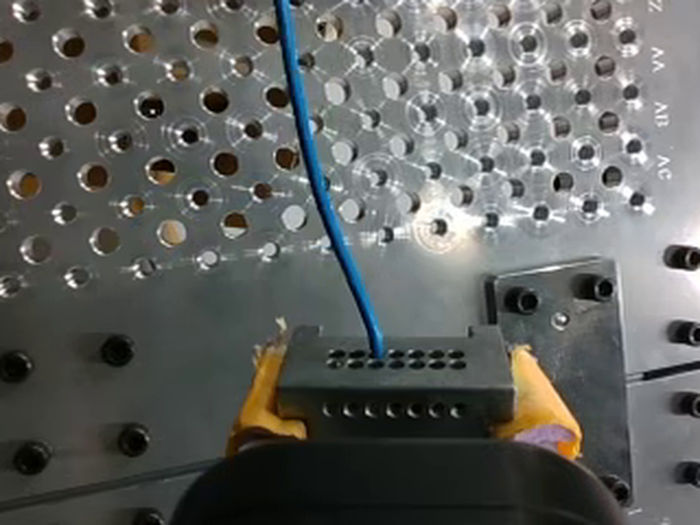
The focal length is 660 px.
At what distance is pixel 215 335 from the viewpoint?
22.3 centimetres

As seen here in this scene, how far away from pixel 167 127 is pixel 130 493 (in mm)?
120

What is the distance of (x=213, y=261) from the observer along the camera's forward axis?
22.2 cm

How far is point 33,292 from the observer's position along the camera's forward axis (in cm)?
21.1

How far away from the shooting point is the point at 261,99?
0.22 m

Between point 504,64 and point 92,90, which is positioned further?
point 504,64

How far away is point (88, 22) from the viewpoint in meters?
0.21

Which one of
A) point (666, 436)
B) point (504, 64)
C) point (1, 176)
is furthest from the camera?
point (666, 436)

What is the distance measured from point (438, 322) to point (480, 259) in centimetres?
2.8

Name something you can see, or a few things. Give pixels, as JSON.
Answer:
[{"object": "black connector", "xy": [394, 379]}]

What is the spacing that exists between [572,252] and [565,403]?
0.188 ft

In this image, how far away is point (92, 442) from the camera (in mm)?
218

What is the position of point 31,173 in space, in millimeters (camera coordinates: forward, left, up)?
(208, 97, 27)

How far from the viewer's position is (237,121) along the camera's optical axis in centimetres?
21.7

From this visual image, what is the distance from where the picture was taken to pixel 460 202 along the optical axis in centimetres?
23.5

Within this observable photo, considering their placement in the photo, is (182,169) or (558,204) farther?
(558,204)

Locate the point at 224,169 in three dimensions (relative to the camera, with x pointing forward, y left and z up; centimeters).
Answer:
(22.0, 4.1, 3.0)
